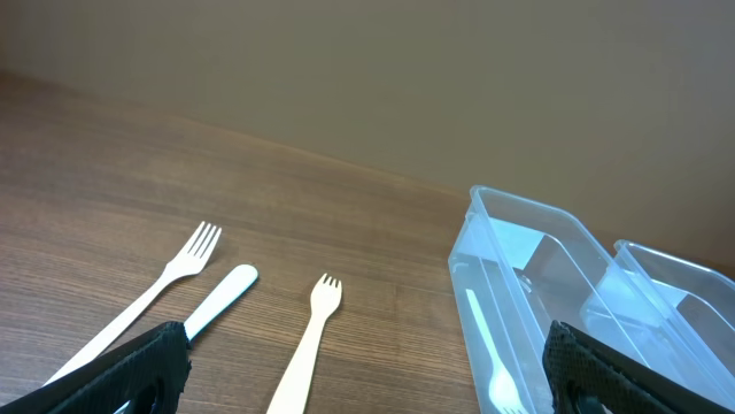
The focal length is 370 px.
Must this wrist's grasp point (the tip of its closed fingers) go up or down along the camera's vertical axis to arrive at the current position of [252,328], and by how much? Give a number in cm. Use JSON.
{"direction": "down", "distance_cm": 6.1}

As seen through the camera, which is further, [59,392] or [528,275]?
[528,275]

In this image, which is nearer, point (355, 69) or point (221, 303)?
point (221, 303)

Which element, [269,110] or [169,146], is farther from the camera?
[269,110]

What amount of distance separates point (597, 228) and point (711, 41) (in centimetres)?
32.4

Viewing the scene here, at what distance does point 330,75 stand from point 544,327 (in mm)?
440

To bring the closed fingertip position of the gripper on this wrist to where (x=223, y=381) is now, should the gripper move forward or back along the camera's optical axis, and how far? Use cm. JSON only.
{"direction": "forward", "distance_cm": 15.7}

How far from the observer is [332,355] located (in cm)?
29.4

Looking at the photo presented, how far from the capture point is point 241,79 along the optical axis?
0.564 m

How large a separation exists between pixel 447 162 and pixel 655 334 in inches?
14.76

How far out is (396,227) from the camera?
48.9 centimetres

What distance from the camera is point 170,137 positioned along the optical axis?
1.702ft

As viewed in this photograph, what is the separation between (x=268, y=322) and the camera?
0.999ft

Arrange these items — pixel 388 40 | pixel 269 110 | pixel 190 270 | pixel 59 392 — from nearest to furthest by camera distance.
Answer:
pixel 59 392
pixel 190 270
pixel 388 40
pixel 269 110

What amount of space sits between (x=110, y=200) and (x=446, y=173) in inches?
18.73

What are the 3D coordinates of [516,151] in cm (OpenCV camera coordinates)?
(24.5, -9.4, 61.4)

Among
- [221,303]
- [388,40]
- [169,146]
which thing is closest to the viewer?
[221,303]

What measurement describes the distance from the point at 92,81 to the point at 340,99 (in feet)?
1.249

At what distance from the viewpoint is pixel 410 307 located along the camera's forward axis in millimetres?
368

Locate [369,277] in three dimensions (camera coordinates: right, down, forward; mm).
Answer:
(2, 72, 387)

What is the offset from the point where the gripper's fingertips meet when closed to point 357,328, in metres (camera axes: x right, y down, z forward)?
(-0.008, 0.071, 0.230)

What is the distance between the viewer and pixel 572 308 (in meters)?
0.419

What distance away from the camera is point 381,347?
1.036ft

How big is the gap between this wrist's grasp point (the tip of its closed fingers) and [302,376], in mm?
201

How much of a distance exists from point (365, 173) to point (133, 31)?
15.55 inches

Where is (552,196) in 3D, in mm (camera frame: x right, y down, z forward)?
(327, -21, 655)

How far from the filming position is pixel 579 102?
1.873 ft
